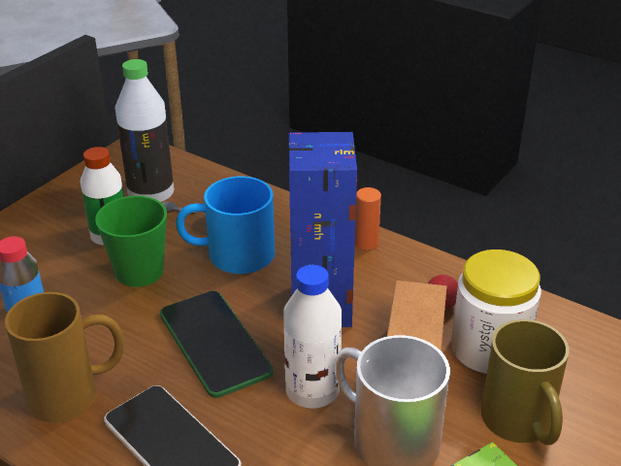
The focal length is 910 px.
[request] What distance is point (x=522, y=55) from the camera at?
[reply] Approx. 2199 millimeters
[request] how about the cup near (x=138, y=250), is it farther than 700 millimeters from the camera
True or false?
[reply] True
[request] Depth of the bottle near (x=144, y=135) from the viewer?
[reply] Approx. 1159 millimeters
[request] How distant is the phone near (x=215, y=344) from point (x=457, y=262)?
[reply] Approx. 321 millimeters
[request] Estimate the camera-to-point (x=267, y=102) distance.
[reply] Approx. 2740 millimeters
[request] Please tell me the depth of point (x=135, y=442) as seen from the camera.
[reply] Approx. 886 millimeters
